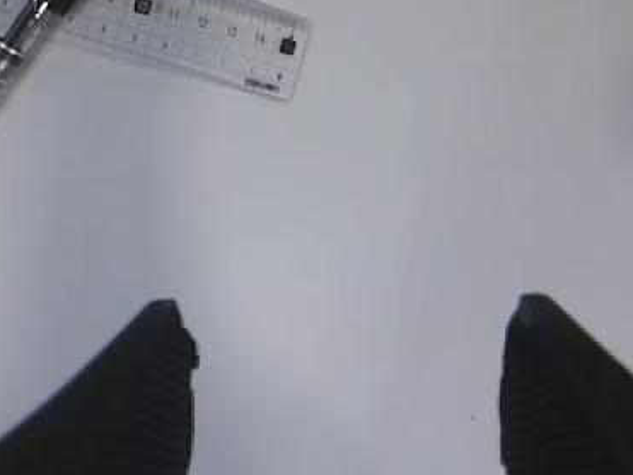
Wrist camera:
Q1. I'd like to know which is nearer the camera: the surface at <106, 238> or the surface at <538, 322>.
A1. surface at <538, 322>

Q2. Quick sanity check: the surface at <43, 111> more than 15cm out from the camera? Write 1 for yes and 0 for no.
A2. 1

Q3. Tell me how far into the scene the surface at <369, 255> sits, measured from the camera. [cm] Digits only.
A3. 30.6

Q4. the surface at <625, 263> or the surface at <142, 462> nearer to camera
A4. surface at <142, 462>

Q5. What depth would a depth sensor at the camera report for the surface at <333, 419>? [cm] Digits only.
A5. 32.0

Q6. Could you tell me how far apart the surface at <106, 238> and the surface at <333, 419> really are? [cm] Digits only.
A6. 10.6

